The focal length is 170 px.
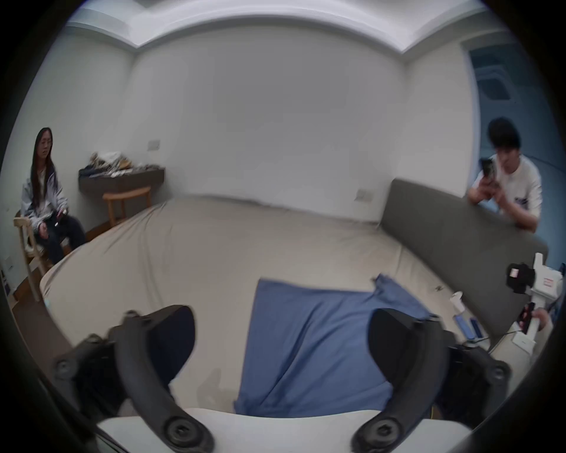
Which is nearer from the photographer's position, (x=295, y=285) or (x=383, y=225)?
(x=295, y=285)

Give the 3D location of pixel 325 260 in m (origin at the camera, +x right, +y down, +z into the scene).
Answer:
(0.206, 0.163, 0.789)

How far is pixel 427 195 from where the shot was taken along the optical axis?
888mm

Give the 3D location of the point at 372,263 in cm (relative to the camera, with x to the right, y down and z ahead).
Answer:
(48.6, 19.7, 81.8)

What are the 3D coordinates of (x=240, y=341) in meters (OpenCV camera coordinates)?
(-0.108, 0.288, 0.353)

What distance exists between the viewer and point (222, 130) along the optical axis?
127.5 cm

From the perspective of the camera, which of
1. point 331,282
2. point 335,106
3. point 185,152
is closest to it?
point 331,282

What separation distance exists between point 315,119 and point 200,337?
1590 mm

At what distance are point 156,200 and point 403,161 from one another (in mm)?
2600

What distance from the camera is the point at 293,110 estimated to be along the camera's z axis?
1.212 m

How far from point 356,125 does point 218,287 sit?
1.593 meters

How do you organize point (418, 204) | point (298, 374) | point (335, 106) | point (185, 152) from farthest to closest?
point (185, 152) > point (335, 106) > point (418, 204) > point (298, 374)

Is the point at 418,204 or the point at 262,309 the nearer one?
the point at 262,309

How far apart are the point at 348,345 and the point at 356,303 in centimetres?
19.2

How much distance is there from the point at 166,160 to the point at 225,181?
2.364 ft

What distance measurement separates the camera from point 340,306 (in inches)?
20.26

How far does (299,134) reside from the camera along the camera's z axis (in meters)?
1.293

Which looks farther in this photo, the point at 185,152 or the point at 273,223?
the point at 185,152

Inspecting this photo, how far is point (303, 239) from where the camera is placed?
3.207 feet

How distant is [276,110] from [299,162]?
0.516m

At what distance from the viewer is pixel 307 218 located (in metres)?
1.347

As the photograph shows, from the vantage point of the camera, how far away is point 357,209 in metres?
1.517

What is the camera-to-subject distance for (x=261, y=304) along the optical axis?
484 mm
